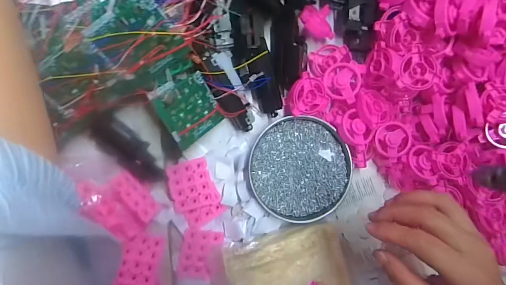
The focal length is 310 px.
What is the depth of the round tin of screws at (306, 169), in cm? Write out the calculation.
Edge pixels: (300, 115), (299, 223)
True size ≈ 14.4 cm
Size in the image = √((300 − 299)² + (223 − 115)²) = 108 px
Depth = focal length × true size ÷ size in the image = 310 × 14.4 ÷ 108 = 41.3 cm
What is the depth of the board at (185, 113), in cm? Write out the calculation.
Edge pixels: (164, 83), (201, 137)
True size ≈ 7.7 cm
Size in the image = √((201 − 164)² + (137 − 83)²) = 65 px
Depth = focal length × true size ÷ size in the image = 310 × 7.7 ÷ 65 = 36.7 cm
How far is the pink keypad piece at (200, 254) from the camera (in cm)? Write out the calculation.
Edge pixels: (205, 230), (195, 278)
True size ≈ 6.2 cm
Size in the image = √((205 − 195)² + (278 − 230)²) = 49 px
Depth = focal length × true size ÷ size in the image = 310 × 6.2 ÷ 49 = 39.2 cm
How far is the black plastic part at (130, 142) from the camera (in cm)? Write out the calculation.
Edge pixels: (94, 116), (161, 180)
True size ≈ 10.9 cm
Size in the image = √((161 − 94)² + (180 − 116)²) = 93 px
Depth = focal length × true size ÷ size in the image = 310 × 10.9 ÷ 93 = 36.3 cm
